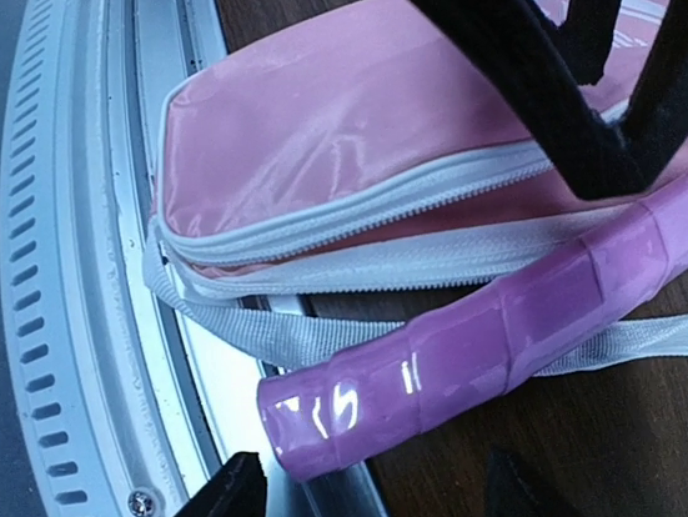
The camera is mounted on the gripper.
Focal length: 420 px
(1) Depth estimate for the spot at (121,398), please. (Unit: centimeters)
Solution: 12.5cm
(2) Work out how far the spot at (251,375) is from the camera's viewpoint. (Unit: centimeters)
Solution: 12.4cm
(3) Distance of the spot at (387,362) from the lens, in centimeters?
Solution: 9.1cm
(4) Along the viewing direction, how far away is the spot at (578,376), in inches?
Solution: 4.4in
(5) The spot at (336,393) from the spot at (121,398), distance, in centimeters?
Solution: 8.4cm
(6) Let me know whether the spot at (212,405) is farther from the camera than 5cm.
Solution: Yes
